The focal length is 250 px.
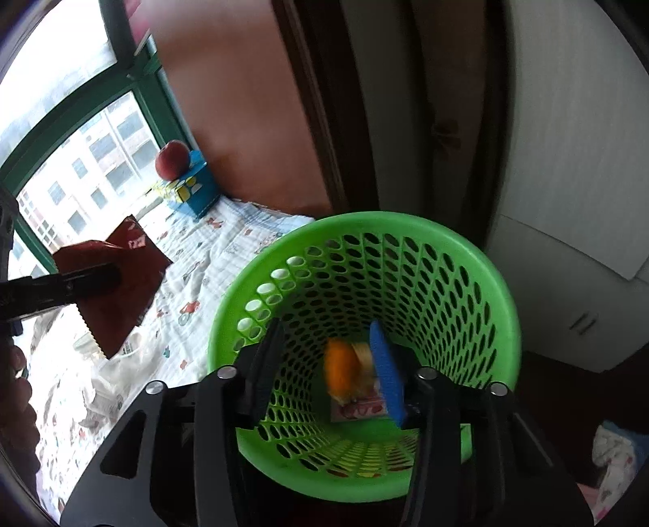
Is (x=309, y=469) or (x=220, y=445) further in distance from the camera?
(x=309, y=469)

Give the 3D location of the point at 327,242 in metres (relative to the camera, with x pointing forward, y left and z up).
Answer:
(0.288, -0.001, 0.023)

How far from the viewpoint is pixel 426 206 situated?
2.003 ft

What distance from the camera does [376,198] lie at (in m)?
0.359

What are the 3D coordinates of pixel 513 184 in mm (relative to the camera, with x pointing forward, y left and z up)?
(321, -317, 131)

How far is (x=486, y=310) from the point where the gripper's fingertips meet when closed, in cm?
16.0

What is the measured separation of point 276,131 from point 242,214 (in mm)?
194

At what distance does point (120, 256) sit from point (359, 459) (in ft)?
0.872

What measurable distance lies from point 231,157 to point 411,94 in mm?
347

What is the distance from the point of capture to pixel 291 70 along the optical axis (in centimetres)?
18.4

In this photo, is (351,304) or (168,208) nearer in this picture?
(351,304)

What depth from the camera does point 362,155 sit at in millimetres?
297

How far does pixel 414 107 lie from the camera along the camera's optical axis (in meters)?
0.408

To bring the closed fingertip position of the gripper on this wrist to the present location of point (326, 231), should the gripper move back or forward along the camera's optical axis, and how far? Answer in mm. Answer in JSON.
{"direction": "forward", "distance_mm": 150}

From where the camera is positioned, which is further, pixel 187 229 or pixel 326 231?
pixel 187 229

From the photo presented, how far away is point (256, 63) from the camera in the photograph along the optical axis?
195 mm

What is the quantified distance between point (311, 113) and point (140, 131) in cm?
79.9

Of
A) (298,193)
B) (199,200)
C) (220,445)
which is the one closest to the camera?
(220,445)

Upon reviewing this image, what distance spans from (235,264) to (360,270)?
17.4 cm

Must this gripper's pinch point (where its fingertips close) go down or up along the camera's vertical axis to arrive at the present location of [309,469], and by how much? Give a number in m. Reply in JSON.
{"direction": "down", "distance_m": 0.116}

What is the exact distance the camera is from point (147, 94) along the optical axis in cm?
52.2

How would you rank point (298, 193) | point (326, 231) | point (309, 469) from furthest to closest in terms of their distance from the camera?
point (298, 193), point (326, 231), point (309, 469)

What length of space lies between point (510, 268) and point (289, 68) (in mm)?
543

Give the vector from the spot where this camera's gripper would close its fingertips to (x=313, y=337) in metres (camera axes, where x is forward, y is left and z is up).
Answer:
(0.225, 0.020, -0.075)

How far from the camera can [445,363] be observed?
0.932 ft

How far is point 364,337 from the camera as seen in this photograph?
41.0 centimetres

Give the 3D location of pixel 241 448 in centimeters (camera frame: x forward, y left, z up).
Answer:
(13.6, 6.1, -13.6)
